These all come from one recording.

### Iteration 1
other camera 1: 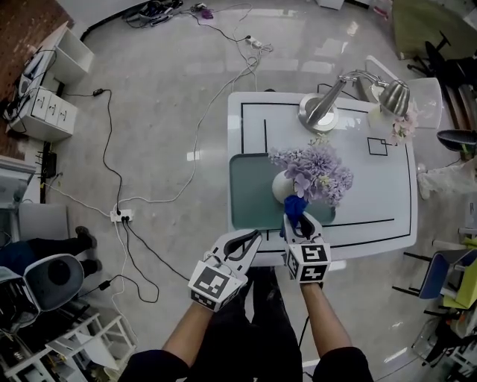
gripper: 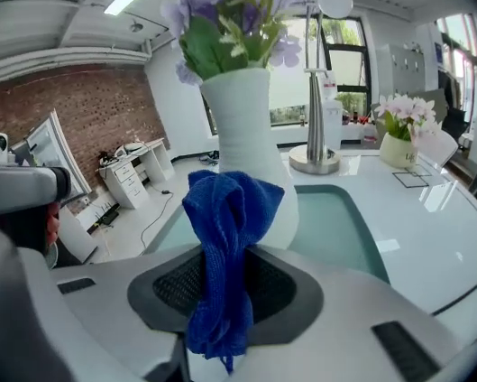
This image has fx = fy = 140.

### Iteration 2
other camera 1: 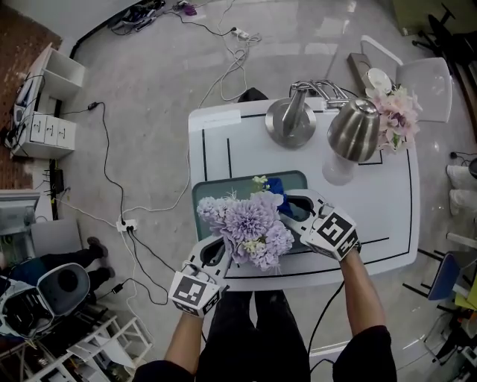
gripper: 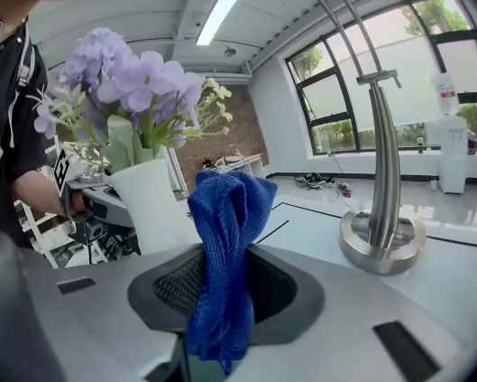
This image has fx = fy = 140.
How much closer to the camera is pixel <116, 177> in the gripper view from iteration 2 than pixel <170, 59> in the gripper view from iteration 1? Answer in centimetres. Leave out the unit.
183.1
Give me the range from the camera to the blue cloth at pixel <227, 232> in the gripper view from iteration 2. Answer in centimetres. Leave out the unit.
8.4
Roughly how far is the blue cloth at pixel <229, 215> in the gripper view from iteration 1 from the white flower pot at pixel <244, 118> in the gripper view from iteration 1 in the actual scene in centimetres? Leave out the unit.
6.9
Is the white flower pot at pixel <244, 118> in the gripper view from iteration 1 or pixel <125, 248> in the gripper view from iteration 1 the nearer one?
white flower pot at pixel <244, 118> in the gripper view from iteration 1
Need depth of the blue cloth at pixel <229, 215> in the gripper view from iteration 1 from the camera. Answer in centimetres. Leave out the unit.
8.6
